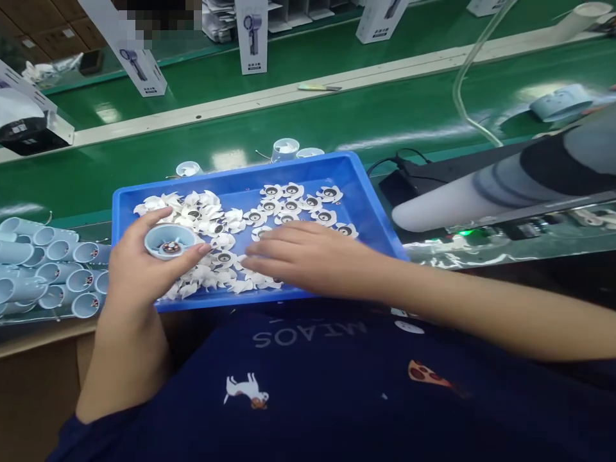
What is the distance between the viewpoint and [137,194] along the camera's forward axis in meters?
0.31

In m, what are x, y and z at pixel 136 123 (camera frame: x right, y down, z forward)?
(-0.456, -0.400, 0.439)

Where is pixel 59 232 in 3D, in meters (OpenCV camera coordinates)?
(-0.495, 0.005, 0.272)

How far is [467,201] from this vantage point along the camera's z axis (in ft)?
0.82

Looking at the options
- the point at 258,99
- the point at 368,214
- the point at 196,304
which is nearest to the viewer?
the point at 196,304

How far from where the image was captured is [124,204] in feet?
0.97

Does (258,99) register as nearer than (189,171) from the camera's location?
No

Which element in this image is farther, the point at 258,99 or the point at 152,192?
the point at 258,99

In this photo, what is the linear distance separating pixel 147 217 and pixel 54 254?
34.3cm

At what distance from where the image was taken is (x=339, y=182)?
43.0 cm

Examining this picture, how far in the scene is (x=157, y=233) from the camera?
0.18m

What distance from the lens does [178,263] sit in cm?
16.3

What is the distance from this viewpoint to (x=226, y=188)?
0.39 metres

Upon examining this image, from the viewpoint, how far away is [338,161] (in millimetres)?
399

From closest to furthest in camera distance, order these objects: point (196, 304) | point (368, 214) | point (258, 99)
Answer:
point (196, 304)
point (368, 214)
point (258, 99)

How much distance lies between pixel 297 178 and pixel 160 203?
11.09 inches

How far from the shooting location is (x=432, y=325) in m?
0.25

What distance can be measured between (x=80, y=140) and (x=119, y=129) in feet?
0.44

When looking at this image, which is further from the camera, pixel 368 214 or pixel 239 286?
pixel 368 214

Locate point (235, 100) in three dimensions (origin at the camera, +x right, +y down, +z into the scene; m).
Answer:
(-0.185, -0.462, 0.510)

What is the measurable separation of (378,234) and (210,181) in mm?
313

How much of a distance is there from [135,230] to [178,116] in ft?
1.79

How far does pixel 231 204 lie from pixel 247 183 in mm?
64
